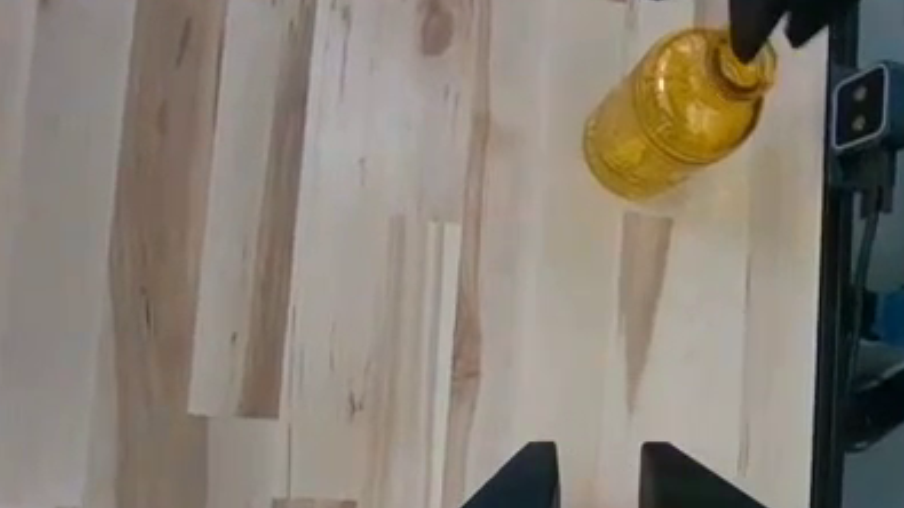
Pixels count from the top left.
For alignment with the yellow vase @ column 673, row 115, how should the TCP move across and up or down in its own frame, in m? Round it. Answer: 0.05 meters to the right; 0.04 meters up
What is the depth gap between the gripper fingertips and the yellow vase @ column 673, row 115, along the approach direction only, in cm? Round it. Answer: 26 centimeters
